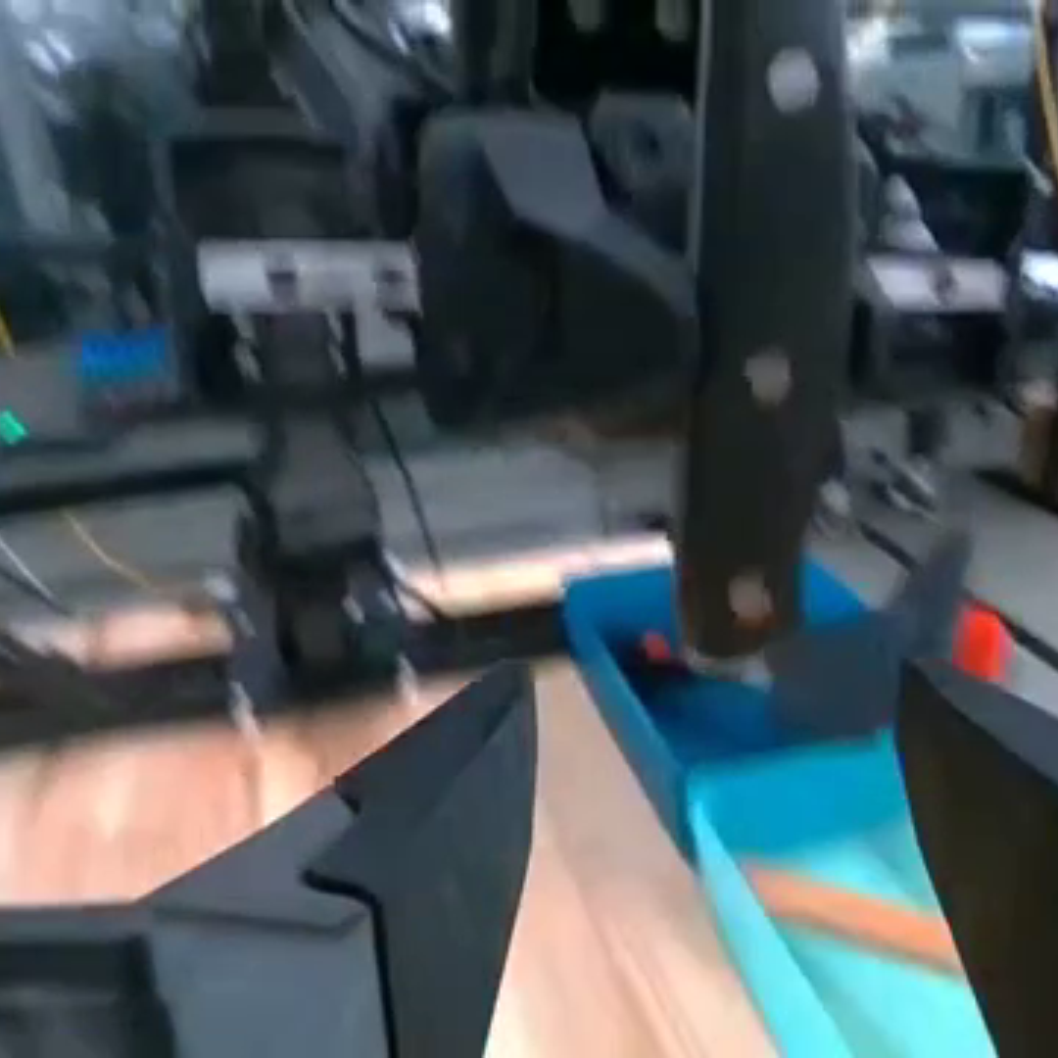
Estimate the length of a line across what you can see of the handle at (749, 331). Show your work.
True size ≈ 2.0 cm
Edges: (697, 329), (844, 336)
Size in the image = √((844 - 697)² + (336 - 329)²) = 147 px
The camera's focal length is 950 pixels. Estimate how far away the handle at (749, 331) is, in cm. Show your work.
Distance from the camera = focal length × true size / size in the image = 950 × 2.0 / 147 = 12.9 cm
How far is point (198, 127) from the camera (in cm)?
17.7
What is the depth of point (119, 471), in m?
0.925
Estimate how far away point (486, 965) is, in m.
0.083
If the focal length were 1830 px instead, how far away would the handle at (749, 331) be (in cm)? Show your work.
Distance from the camera = focal length × true size / size in the image = 1830 × 2.0 / 147 = 24.9 cm
